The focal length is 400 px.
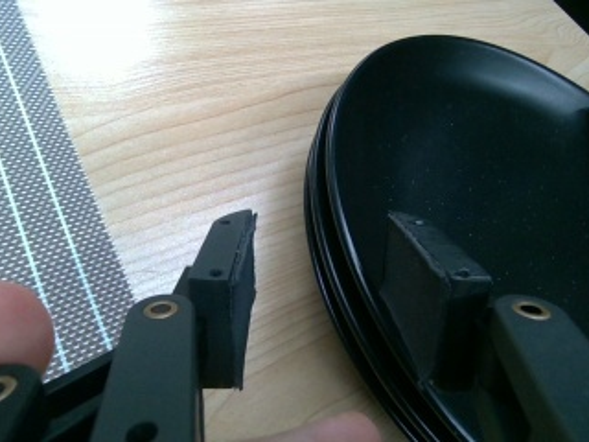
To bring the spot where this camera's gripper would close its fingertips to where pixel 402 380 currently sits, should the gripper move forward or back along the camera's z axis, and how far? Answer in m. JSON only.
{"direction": "back", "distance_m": 0.018}

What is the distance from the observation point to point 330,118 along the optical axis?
157mm

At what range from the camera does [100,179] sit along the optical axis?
0.151 meters

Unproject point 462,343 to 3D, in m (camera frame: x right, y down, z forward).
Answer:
(0.031, 0.023, 0.074)

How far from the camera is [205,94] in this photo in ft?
0.624

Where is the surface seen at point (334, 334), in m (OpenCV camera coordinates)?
(0.015, 0.044, 0.155)

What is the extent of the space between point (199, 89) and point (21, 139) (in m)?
0.079

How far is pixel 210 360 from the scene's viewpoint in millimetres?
78

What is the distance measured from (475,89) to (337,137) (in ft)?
0.361

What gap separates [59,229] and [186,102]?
0.082m

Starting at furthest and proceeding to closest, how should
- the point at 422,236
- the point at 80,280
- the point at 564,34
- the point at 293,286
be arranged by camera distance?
the point at 564,34
the point at 293,286
the point at 80,280
the point at 422,236

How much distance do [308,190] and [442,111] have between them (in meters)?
0.110

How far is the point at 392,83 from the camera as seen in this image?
0.191 meters

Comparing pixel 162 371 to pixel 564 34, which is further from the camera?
pixel 564 34

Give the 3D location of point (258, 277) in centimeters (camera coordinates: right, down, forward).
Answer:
(-1.4, 2.2, 15.5)

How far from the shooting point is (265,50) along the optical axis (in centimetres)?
22.2

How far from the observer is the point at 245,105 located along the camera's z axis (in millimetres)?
196

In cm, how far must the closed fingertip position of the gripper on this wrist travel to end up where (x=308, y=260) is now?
5.4

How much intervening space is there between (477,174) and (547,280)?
2.36 inches

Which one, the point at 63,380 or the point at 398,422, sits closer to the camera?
the point at 63,380

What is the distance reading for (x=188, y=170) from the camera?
0.547ft

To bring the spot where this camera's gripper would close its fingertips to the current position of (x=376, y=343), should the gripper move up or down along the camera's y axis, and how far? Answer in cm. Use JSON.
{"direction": "down", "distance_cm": 2.2}

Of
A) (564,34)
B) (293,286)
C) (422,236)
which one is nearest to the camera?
(422,236)

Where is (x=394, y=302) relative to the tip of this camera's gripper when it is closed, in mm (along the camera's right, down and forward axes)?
(17, 12, -18)

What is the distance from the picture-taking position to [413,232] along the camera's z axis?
9.0 centimetres

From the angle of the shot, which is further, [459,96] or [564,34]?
[564,34]

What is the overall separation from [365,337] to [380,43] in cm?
22.6
